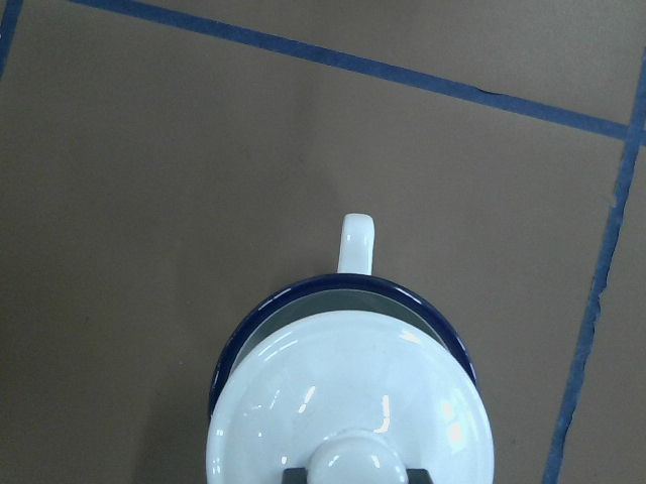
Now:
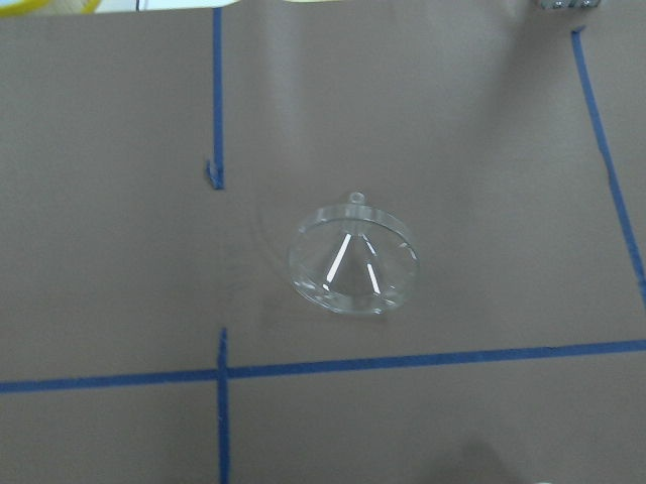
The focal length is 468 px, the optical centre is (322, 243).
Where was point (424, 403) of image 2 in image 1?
[279, 105]
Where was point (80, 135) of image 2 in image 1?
out of view
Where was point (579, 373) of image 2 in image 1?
[507, 135]
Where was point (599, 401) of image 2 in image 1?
[516, 178]
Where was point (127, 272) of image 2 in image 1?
out of view
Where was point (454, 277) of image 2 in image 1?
out of view
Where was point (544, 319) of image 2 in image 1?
[490, 49]
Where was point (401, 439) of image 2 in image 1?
[232, 139]
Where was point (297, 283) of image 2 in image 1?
out of view
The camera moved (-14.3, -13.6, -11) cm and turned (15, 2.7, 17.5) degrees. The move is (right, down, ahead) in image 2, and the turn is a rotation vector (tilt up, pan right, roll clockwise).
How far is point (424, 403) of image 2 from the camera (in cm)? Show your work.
In image 1: (279, 105)
Lens distortion: small
Corrected for the turn = (279, 105) rotated by (-15, -2.7, -17.5) degrees = (239, 251)
Shift in x = 239 − 424 = -185 px
Pixels from centre = 239 − 322 = -83 px
Depth = (focal length × move right − pixels from centre × move ahead) ÷ shift = (468 × (-14.3) − (-83) × (-11)) ÷ (-185) = (-6692.4 − 913) ÷ (-185) = -7605.4 ÷ (-185) = 41.1 cm
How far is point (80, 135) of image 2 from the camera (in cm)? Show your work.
In image 1: out of view, so can't triangulate
Depth by eye ≈ 48.9 cm
